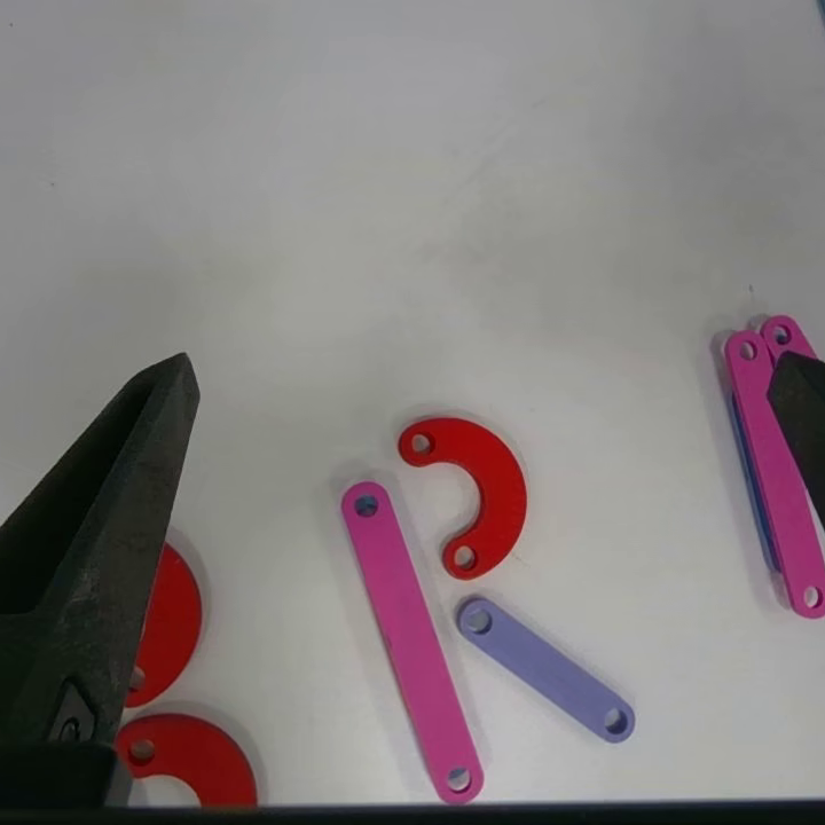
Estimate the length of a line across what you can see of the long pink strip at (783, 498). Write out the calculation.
True span ≈ 13.0 cm
Edges: (740, 333), (814, 616)
Apparent span = √((814 - 740)² + (616 - 333)²) = 293 px
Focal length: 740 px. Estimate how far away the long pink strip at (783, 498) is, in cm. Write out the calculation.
Depth = focal length × true span / apparent span = 740 × 13.0 / 293 = 32.8 cm
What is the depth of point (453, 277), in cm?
32.8
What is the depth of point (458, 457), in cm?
31.1
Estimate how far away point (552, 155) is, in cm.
34.5
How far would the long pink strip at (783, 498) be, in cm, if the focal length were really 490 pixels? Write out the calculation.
Depth = focal length × true span / apparent span = 490 × 13.0 / 293 = 21.7 cm
